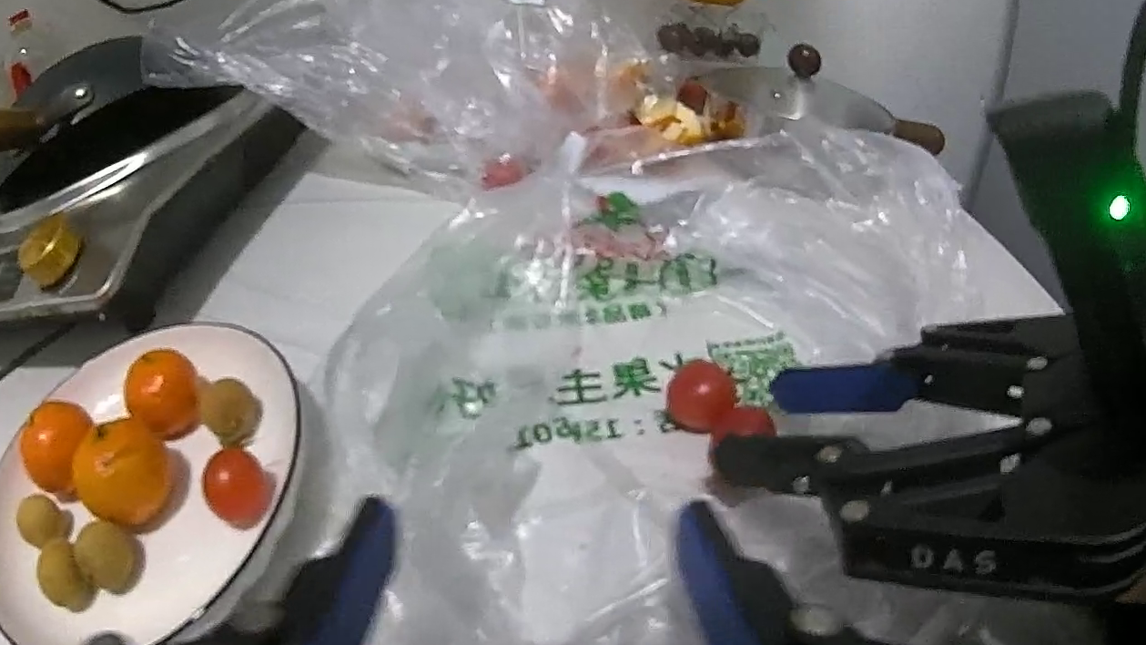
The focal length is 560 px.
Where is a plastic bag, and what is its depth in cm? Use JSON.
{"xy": [445, 43], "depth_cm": 32.3}
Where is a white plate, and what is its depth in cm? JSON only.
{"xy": [197, 553], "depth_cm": 17.8}
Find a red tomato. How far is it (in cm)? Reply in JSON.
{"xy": [698, 393], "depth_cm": 21.2}
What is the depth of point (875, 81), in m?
0.588
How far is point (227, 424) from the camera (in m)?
0.208
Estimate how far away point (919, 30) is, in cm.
52.6
